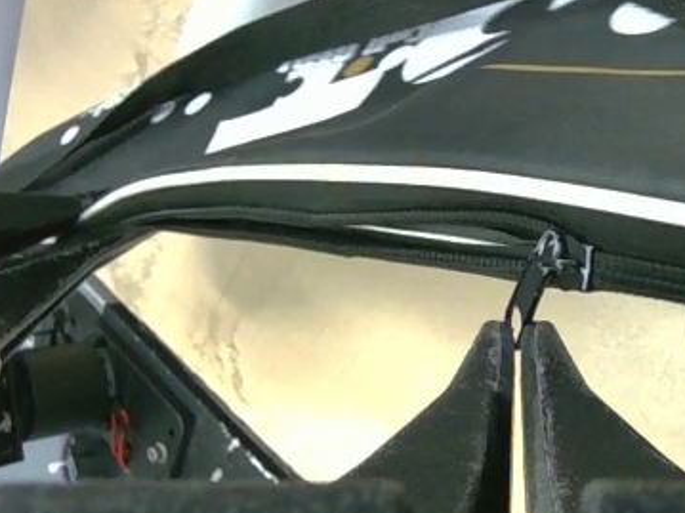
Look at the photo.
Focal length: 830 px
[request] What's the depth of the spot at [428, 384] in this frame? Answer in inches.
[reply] Approx. 16.6 in.
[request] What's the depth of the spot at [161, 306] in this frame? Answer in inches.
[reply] Approx. 23.7 in.
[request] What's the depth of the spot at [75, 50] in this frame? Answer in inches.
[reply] Approx. 26.4 in.
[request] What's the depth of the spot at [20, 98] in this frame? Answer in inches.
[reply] Approx. 29.3 in.
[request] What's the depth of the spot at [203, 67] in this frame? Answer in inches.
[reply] Approx. 13.7 in.
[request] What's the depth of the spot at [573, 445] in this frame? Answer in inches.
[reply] Approx. 3.4 in.
